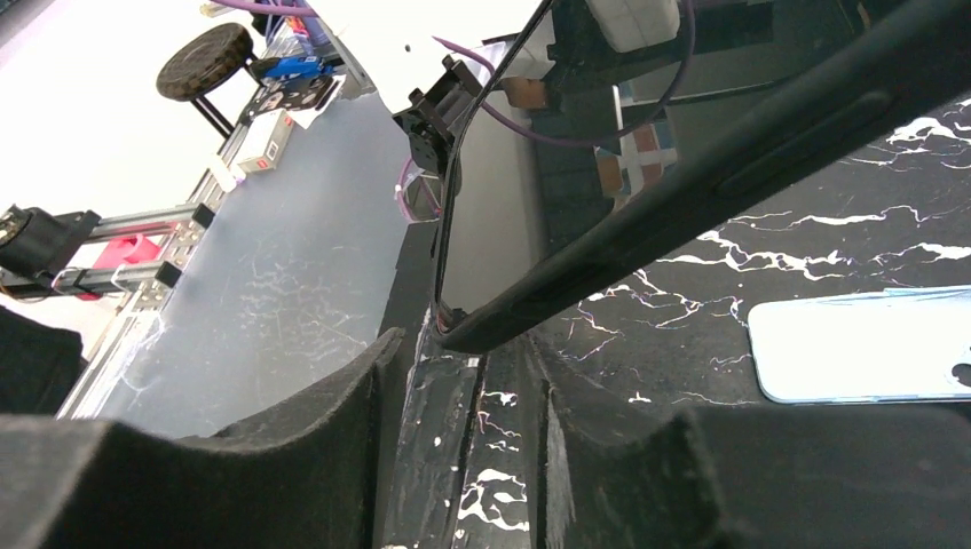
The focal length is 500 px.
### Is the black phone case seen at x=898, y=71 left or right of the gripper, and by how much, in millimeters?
Right 44mm

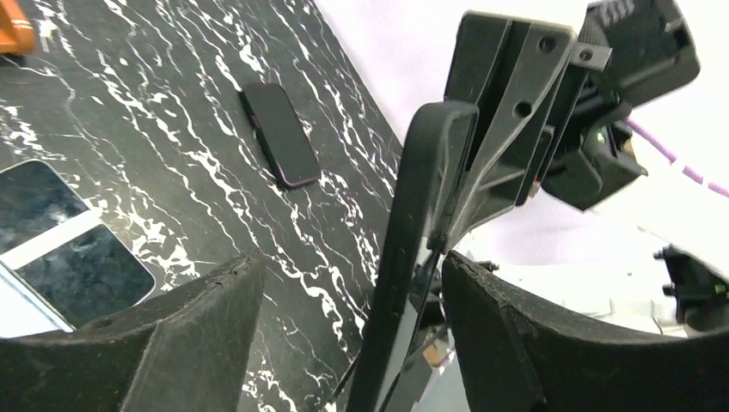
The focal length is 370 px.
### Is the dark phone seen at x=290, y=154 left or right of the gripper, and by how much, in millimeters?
Left 90mm

